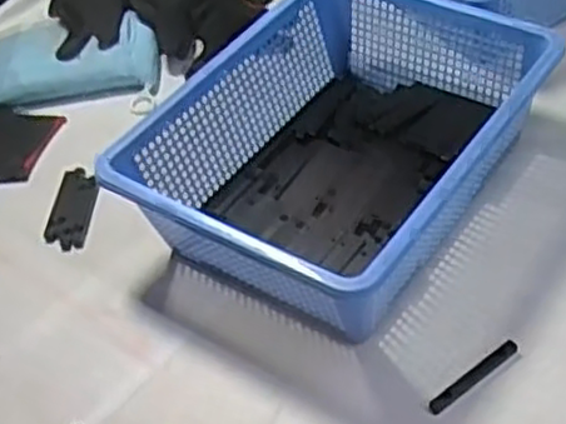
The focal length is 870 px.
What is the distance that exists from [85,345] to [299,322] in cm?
15.7

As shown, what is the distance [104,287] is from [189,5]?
0.35m

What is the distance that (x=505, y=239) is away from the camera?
26.30 inches

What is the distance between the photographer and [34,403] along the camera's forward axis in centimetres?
62.4

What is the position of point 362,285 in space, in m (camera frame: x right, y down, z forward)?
(0.050, 0.046, 0.544)

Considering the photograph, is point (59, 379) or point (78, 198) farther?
point (78, 198)

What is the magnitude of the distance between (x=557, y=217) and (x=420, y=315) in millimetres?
140

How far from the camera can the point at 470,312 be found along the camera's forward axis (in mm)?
628

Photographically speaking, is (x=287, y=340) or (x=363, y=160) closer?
(x=287, y=340)

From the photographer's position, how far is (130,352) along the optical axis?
2.116 feet

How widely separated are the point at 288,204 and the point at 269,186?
0.109 feet

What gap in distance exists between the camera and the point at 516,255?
65.3 centimetres

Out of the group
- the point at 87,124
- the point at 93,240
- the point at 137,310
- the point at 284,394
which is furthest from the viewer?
the point at 87,124

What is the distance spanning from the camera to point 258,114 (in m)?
0.78

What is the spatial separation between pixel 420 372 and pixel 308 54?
0.34m

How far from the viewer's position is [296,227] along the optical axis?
0.69 metres

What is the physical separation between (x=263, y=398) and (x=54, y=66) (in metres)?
0.46

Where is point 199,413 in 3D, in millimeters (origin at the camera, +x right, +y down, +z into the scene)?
(-57, 138, 601)

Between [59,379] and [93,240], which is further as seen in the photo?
[93,240]

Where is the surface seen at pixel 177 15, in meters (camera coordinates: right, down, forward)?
(-0.109, -0.205, 0.927)

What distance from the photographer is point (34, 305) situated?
0.70 meters

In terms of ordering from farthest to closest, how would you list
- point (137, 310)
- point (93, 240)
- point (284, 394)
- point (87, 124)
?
point (87, 124) → point (93, 240) → point (137, 310) → point (284, 394)

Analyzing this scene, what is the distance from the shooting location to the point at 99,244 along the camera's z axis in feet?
2.47
